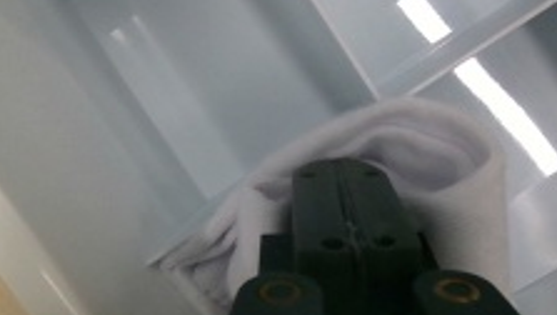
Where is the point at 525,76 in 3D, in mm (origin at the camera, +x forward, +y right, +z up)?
(151, 69, 23)

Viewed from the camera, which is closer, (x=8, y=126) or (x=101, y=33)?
(x=8, y=126)

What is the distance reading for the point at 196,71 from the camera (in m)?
0.160

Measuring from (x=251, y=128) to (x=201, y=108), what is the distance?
0.016 meters

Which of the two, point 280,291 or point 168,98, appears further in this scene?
point 168,98

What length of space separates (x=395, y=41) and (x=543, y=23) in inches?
1.57

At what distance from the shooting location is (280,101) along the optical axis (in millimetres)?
159

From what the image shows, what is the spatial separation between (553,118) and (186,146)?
0.106m

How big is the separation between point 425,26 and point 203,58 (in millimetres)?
64

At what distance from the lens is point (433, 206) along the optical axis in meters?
0.093

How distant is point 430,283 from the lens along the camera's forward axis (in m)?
0.071

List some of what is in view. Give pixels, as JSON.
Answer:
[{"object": "white cloth", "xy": [438, 166]}]

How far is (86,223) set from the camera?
10.2 cm

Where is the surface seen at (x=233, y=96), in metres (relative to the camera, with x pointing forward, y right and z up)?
(0.160, -0.013, 0.018)

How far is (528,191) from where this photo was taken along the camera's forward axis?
0.156 metres

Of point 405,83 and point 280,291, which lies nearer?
point 280,291

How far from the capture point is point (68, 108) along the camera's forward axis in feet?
0.399

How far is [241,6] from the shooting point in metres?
0.156
